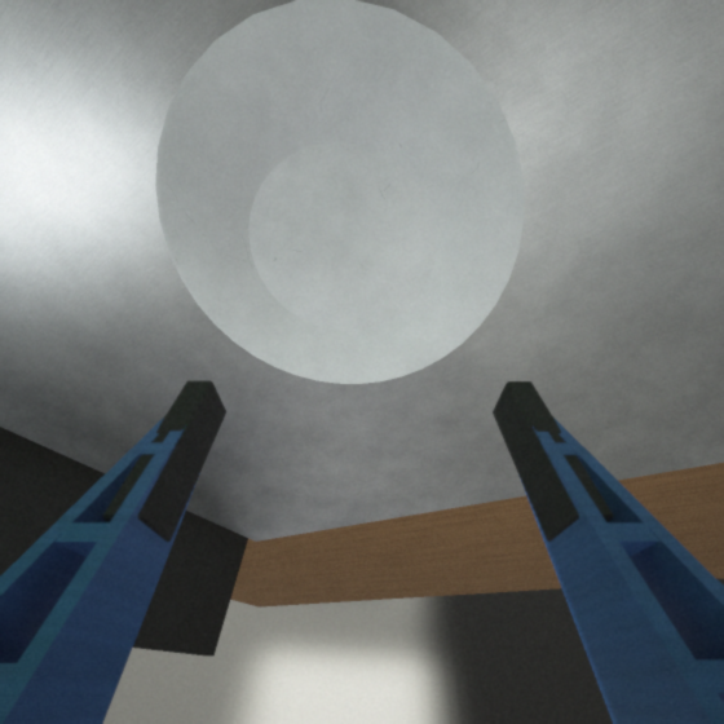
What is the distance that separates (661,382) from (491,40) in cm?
29.3

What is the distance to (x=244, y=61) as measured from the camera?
0.407 feet

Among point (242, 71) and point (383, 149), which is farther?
point (383, 149)

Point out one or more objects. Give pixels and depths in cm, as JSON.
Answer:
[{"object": "plate", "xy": [340, 190], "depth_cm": 16.6}]

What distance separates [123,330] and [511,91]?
1.009 ft

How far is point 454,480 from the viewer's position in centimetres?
39.4

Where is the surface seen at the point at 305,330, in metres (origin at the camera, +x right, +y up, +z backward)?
(-0.044, 0.025, -0.229)

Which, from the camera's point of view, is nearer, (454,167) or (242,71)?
(242,71)

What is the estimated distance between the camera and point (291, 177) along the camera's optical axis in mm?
163

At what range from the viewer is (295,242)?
18.6cm

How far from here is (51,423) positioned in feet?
1.12

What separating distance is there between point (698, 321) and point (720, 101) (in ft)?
0.48

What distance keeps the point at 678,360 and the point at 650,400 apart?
0.168ft

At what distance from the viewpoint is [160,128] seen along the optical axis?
0.504 feet

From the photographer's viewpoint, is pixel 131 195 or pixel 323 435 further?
pixel 323 435

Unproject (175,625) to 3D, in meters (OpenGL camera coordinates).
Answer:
(-0.296, -0.417, -0.465)

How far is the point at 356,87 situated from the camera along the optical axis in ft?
0.43

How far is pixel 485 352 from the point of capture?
0.24 m
